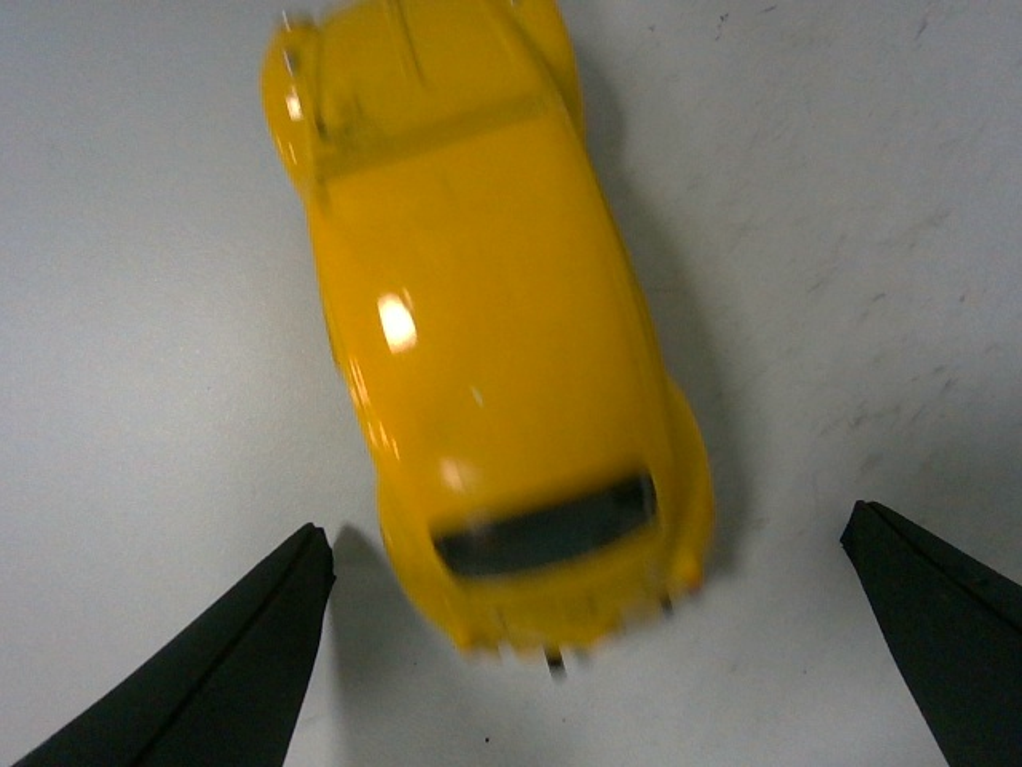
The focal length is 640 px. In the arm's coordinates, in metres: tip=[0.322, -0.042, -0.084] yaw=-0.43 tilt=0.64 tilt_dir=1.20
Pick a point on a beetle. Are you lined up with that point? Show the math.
Beetle: pixel (495, 352)
Where the gripper would land if it went straight down: (561, 533)
Error right in the picture ≈ -0.009 m
Error up in the picture ≈ 0.024 m
Picture right, in the arm's axes = (cos(yaw), sin(yaw)) = (cos(-0.43), sin(-0.43)) = (0.909, -0.417)
Picture up, in the arm's axes = (-sin(yaw), cos(yaw)) = (0.417, 0.909)
Move = error right × picture right + error up × picture up = -0.009 × (0.909, -0.417) + 0.024 × (0.417, 0.909) = (0.002, 0.026) m
Target = tip + move = (0.322, -0.042) + (0.002, 0.026) = (0.324, -0.016) m
Distance to move = √(0.002² + 0.026²) = 0.026 m
Lined up (within 0.02 m)? 0.026 ≥ 0.02, so no
